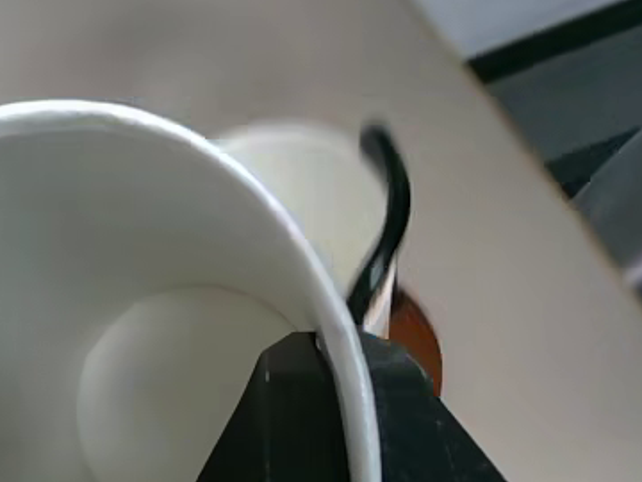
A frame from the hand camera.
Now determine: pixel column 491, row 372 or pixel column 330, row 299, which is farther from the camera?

pixel column 491, row 372

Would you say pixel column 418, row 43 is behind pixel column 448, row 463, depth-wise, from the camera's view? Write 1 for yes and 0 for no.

1

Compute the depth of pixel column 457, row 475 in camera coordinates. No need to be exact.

about 6 centimetres

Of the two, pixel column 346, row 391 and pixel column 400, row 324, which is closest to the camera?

pixel column 346, row 391

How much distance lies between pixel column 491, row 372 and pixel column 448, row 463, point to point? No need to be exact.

about 23 centimetres

